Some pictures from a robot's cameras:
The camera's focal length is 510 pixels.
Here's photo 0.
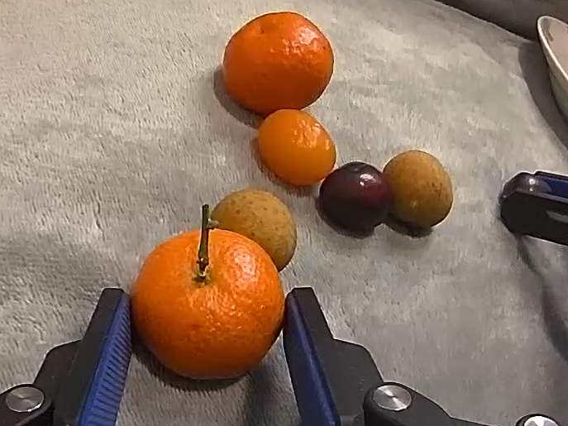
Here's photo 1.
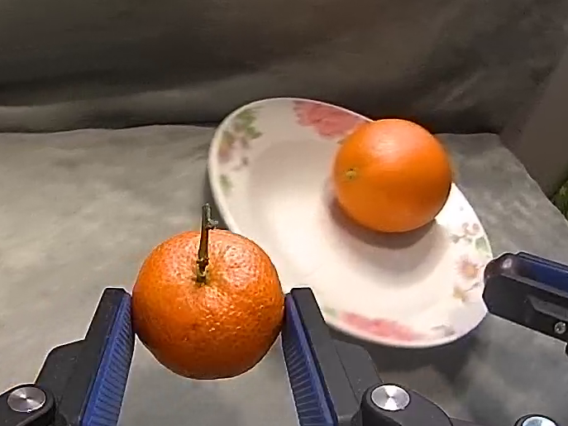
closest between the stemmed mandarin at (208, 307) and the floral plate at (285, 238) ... The stemmed mandarin.
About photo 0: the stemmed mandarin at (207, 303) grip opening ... 3.6 cm.
